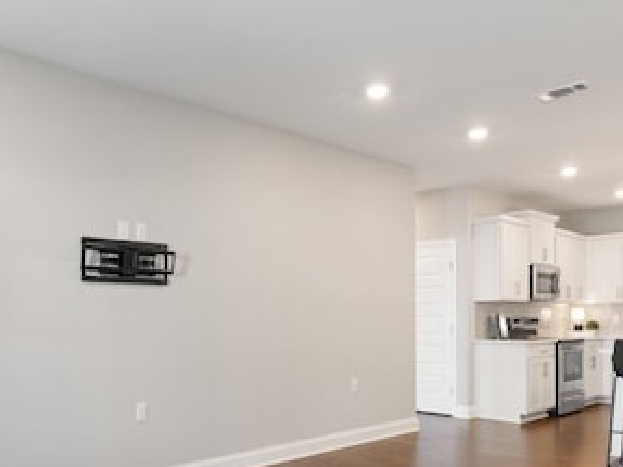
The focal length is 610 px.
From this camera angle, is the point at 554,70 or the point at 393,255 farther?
the point at 393,255

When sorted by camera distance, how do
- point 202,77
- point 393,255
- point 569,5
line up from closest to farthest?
point 569,5, point 202,77, point 393,255

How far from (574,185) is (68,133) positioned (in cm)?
593

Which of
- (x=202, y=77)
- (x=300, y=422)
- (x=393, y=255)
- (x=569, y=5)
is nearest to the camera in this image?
(x=569, y=5)

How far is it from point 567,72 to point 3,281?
365cm

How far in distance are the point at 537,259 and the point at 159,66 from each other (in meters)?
5.56

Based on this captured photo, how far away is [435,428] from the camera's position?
251 inches

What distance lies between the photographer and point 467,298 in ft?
23.9

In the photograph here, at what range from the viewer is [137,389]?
3855 millimetres

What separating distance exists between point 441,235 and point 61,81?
16.6 ft

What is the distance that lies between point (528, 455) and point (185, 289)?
3.23 meters

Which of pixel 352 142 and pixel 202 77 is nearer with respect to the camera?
pixel 202 77

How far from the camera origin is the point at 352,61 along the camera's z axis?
3.92m

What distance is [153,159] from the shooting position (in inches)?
165

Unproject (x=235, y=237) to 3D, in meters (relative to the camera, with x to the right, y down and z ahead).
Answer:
(-0.60, 0.05, 4.65)

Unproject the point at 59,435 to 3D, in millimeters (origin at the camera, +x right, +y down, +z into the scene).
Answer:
(-1527, 1216, 3414)

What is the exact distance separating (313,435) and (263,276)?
1.45 meters

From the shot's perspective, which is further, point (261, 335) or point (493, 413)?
point (493, 413)

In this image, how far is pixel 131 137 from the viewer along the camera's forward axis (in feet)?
13.4

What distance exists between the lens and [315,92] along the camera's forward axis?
4376mm

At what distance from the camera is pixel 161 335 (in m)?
4.06

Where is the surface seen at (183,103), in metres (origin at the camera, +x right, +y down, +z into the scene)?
(-0.93, -0.90, 4.44)

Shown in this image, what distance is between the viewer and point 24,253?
342 cm
